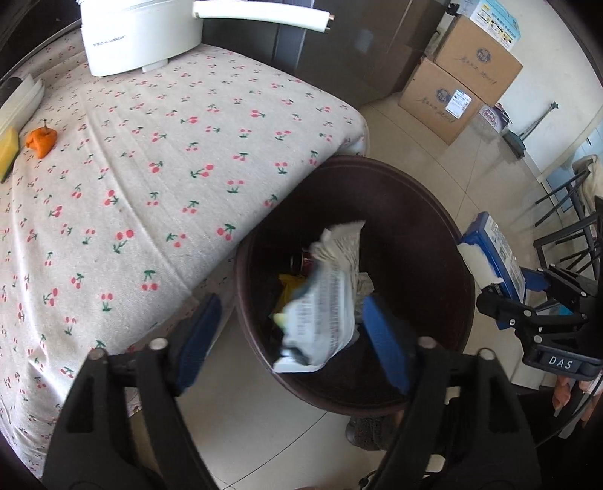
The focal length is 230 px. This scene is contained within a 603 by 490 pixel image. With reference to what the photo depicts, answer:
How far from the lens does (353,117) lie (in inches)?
9.18

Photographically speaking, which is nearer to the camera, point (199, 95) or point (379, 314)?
point (379, 314)

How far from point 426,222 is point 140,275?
0.300 metres

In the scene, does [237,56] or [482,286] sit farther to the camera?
[237,56]

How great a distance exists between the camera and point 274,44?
1.159ft

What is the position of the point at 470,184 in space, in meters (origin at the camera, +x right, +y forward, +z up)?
(0.781, 0.768, 0.232)

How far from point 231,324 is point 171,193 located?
0.331 metres

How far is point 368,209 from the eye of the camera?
0.300m

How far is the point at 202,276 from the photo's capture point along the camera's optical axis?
13.7 cm

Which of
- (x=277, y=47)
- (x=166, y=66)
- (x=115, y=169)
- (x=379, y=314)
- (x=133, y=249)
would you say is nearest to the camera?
(x=379, y=314)

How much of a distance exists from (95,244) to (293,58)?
0.446 metres

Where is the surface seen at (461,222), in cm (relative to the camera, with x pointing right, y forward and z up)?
(59.1, 64.9, 5.1)

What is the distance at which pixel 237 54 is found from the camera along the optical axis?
0.937ft

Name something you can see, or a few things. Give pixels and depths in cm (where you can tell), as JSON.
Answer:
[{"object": "bin", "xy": [433, 234], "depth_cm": 25.5}, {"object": "wrapper", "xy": [324, 298]}]

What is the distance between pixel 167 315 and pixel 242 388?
330mm

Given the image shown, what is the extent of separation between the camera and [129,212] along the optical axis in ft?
0.434

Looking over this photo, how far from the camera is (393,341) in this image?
0.074m

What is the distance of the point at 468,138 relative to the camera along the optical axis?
989mm
